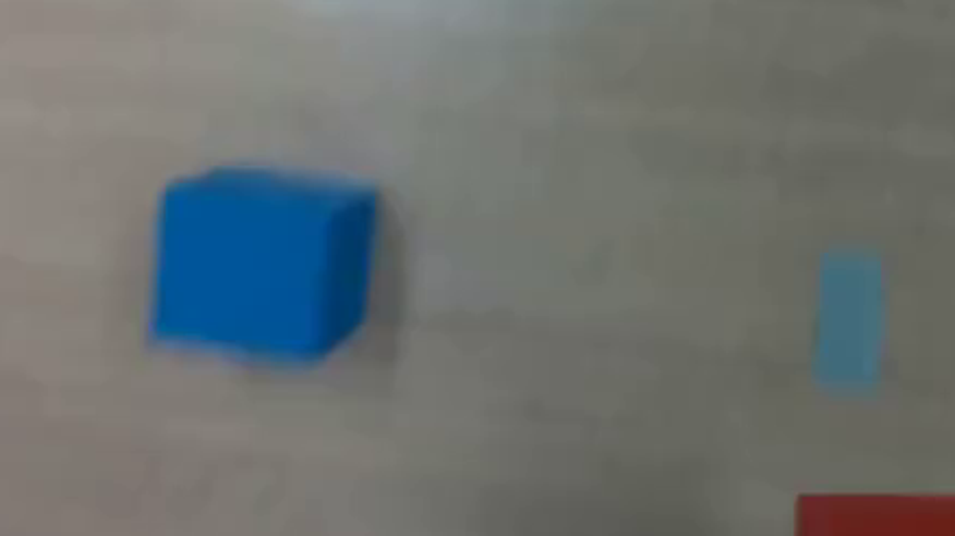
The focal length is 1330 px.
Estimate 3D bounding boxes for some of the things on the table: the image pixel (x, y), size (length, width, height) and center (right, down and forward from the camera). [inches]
blue cube: [262, 262]; [1.0, 1.0, 1.1]; [-1.2, -0.1, 8.6] in

